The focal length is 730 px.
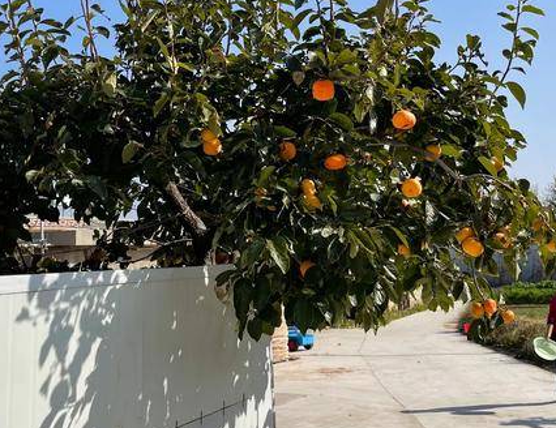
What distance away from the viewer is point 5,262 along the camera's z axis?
3553 millimetres

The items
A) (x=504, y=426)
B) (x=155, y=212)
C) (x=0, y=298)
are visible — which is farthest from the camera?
(x=504, y=426)

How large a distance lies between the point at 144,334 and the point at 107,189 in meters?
0.66

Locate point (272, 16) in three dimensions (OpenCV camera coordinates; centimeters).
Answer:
(-3, -97, 353)

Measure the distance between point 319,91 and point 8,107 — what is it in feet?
4.75

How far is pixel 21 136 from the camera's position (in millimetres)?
3243

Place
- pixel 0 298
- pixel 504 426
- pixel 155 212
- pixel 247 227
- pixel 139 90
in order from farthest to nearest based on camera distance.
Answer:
pixel 504 426, pixel 155 212, pixel 139 90, pixel 247 227, pixel 0 298

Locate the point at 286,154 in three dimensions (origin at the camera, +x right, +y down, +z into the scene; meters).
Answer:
(0.03, -0.22, 2.72)

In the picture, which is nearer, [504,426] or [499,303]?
[499,303]

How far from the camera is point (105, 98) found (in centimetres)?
303

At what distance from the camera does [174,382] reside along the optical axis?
3.00 metres

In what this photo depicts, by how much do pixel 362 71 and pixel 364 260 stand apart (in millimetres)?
749

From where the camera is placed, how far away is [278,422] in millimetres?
7773

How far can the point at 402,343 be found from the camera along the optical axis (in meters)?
15.3

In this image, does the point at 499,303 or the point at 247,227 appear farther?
the point at 499,303

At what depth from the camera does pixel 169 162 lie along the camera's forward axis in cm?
298

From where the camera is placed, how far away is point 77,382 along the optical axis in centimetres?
240

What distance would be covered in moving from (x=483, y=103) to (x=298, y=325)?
3.98ft

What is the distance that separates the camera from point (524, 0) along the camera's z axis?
276 centimetres

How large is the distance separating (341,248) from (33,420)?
1.10 metres

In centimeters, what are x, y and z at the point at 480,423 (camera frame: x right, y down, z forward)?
(210, 216, 753)

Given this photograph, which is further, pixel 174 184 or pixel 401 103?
pixel 174 184

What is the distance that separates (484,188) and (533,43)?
0.60m
